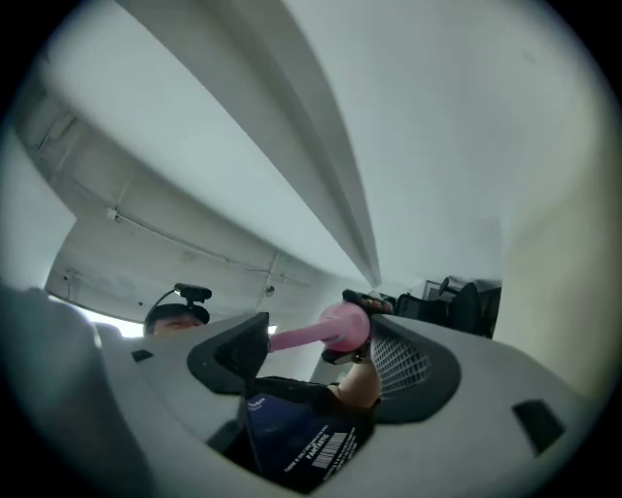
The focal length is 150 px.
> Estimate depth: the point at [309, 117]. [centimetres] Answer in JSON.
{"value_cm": 34.8}
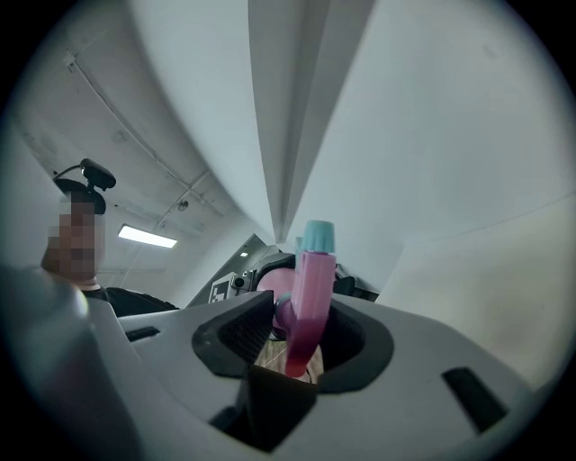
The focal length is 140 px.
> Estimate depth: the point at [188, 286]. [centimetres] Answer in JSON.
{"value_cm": 308.5}
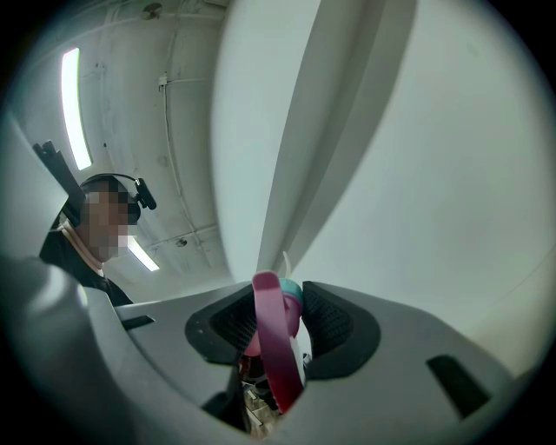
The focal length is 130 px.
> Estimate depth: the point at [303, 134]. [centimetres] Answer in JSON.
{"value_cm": 34.4}
